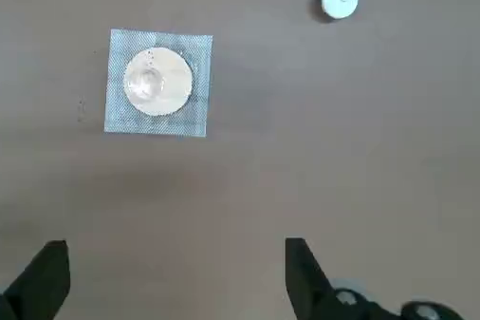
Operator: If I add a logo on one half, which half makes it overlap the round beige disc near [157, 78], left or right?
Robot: left
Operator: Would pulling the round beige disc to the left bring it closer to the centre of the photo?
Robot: no
